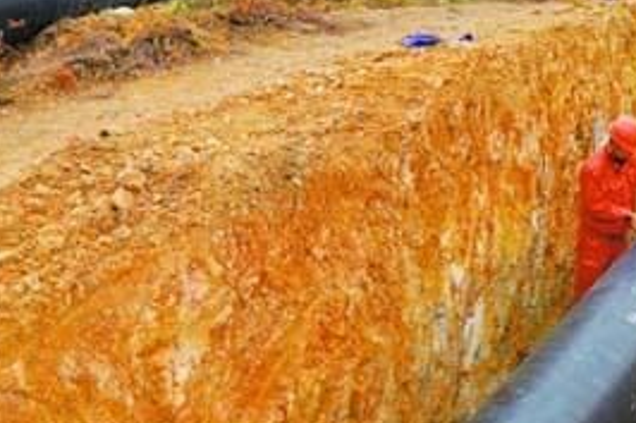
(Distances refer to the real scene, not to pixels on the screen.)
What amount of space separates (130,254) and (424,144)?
2.57 metres

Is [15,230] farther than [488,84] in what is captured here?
No

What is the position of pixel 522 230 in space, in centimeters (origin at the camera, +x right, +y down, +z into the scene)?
(154, 15, 760)

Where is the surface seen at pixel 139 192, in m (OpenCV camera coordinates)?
(-0.93, -0.10, 4.98)

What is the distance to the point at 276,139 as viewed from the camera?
5.70m

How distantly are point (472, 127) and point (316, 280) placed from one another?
7.30ft

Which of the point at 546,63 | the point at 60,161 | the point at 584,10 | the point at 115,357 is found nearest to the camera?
the point at 115,357

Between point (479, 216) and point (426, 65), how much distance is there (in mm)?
1176

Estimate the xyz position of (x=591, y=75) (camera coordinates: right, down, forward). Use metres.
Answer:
(2.48, -1.25, 9.22)

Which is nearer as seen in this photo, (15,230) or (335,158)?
(15,230)

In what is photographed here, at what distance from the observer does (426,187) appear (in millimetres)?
6410

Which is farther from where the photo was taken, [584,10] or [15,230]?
[584,10]

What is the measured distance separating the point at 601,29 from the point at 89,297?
6.97 meters

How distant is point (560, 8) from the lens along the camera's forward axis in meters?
11.1

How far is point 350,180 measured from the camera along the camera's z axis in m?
5.79

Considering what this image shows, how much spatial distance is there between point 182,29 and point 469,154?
2856 mm

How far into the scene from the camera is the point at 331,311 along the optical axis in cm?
542

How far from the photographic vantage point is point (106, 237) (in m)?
4.61

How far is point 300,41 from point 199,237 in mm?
4516

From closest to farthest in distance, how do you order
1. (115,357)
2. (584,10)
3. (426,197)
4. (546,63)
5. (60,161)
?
(115,357) < (60,161) < (426,197) < (546,63) < (584,10)

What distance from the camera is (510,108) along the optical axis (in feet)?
24.9

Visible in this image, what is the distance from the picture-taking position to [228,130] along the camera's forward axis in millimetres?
5834

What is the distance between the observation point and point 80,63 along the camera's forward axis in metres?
7.34
